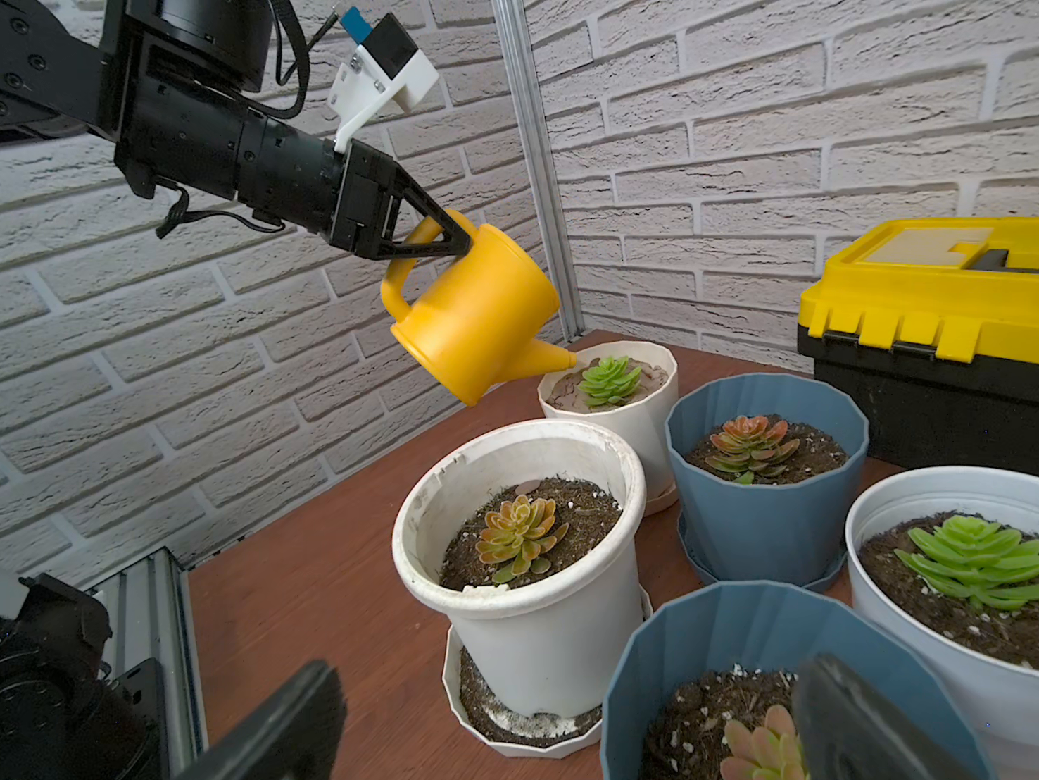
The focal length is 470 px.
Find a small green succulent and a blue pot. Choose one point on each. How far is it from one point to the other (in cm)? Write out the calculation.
Small green succulent: at (978, 553), depth: about 23.9 cm
Blue pot: at (766, 530), depth: about 31.4 cm
Offset across the image: about 7.6 cm
Depth offset = 31.4 - 23.9 = 7.5 cm
Distance = sqrt(offset across the image^2 + depth offset^2) = sqrt(7.6^2 + 7.5^2) = 10.7 cm
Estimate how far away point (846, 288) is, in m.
0.409
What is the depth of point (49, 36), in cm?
26.2
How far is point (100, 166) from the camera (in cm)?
51.2
